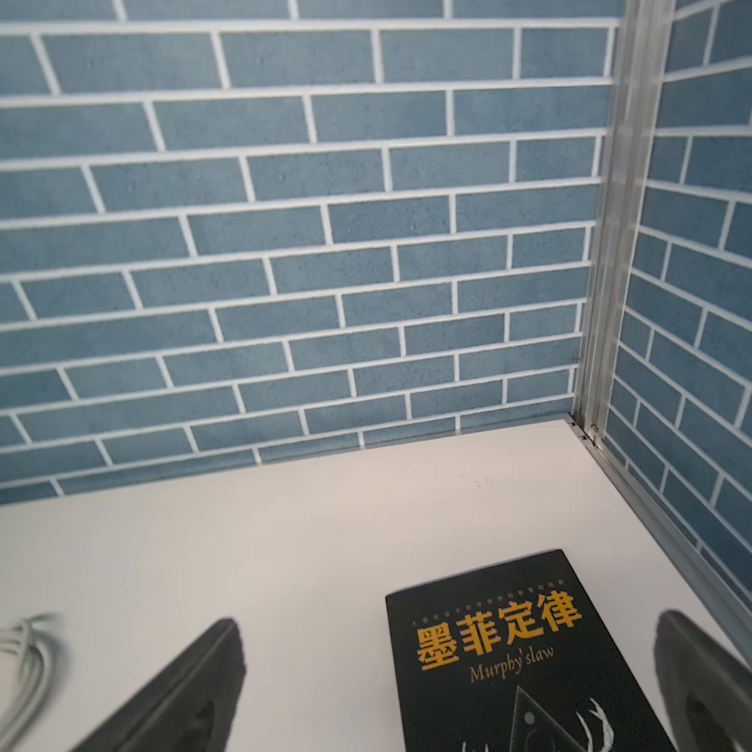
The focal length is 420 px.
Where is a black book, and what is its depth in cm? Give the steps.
Pixel: (513, 675)
Opposite edges: (396, 681), (618, 650)
Span in pixels = √((618 - 396)² + (681 - 650)²) = 224 px
Real span ≈ 15.0 cm
Depth = focal length × real span / span in pixels = 420 × 15.0 / 224 = 28.1 cm
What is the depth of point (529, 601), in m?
0.318
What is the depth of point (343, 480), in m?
0.453
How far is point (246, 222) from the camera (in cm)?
39.3
